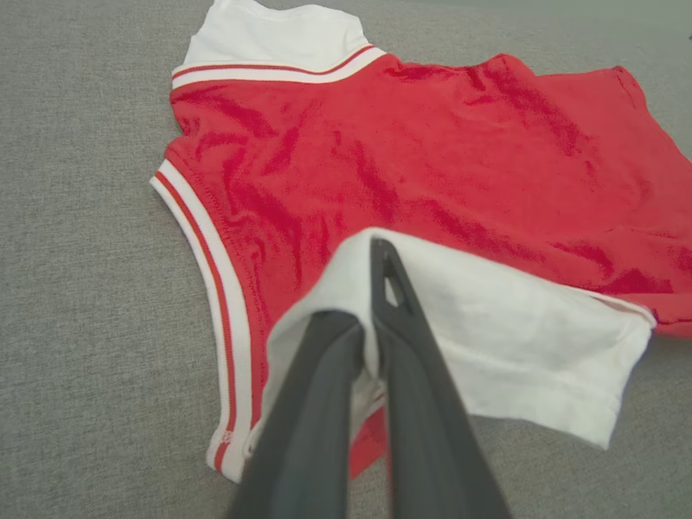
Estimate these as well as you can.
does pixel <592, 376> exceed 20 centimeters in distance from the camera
No.

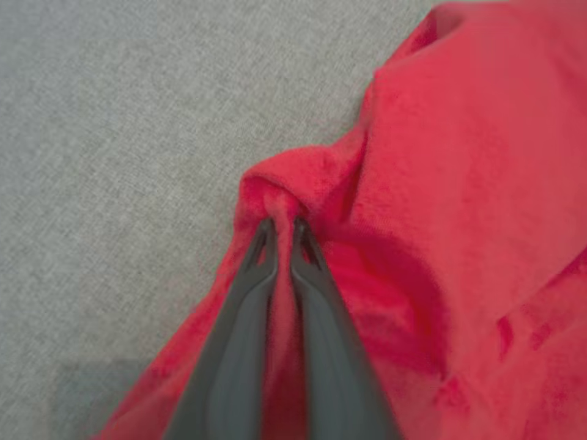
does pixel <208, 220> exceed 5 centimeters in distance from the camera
Yes.

